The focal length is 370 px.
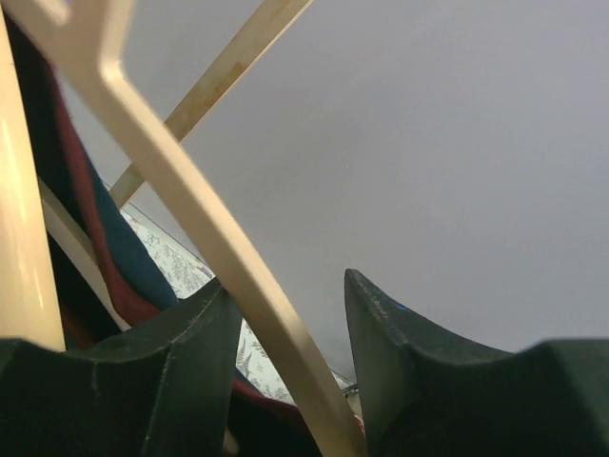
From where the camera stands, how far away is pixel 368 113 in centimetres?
45.2

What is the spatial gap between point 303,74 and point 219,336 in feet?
1.32

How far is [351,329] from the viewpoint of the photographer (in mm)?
132

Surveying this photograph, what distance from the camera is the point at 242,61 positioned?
0.29 meters

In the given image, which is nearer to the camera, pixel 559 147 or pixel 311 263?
pixel 559 147

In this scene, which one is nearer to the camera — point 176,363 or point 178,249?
point 176,363

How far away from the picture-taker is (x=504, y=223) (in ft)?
1.64

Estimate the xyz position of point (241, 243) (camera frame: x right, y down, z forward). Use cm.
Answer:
(-1.7, 0.3, 11.2)

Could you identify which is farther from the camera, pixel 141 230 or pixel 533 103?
pixel 141 230

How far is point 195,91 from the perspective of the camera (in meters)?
0.33

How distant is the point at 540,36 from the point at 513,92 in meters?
0.06

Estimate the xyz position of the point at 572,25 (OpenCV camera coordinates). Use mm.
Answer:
(257, -193, 344)

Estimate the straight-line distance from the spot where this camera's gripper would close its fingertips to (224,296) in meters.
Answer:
0.04

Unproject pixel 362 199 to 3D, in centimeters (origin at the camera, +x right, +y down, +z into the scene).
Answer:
(9.3, -4.7, 53.7)

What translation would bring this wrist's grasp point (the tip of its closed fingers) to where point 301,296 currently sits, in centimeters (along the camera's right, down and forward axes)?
(0.9, 10.5, 56.4)

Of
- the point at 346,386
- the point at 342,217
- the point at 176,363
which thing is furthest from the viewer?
the point at 346,386

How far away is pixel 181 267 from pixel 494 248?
1.667 feet

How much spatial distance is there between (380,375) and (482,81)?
0.41m

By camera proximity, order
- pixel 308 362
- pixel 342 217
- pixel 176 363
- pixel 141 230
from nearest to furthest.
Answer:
pixel 176 363, pixel 308 362, pixel 342 217, pixel 141 230

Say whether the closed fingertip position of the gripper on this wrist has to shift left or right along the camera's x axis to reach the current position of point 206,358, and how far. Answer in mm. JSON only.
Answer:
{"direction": "left", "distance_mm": 20}

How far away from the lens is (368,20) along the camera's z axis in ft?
1.27

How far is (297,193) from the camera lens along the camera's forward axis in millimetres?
560

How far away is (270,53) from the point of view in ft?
1.43

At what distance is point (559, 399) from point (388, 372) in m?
0.05

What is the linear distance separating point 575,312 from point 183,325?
0.66m

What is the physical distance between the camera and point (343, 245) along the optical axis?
1.974 feet

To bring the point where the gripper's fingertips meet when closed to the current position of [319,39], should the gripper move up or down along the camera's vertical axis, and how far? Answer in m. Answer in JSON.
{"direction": "up", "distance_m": 0.232}
